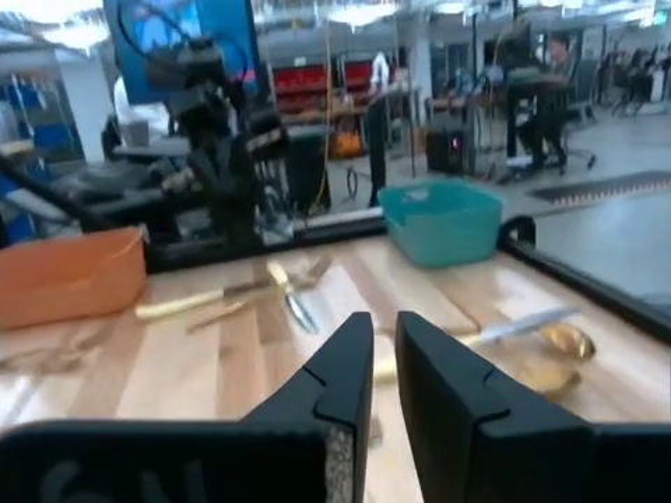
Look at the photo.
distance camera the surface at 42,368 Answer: I'd say 0.49 meters.
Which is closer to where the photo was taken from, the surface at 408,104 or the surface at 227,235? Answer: The surface at 227,235 is nearer the lens.
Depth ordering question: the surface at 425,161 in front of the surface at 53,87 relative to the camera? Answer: No.
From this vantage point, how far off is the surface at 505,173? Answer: It's about 4.77 meters away.
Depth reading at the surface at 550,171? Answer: Close to 4.66 meters.
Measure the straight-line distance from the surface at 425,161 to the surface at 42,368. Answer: About 4.84 meters apart.
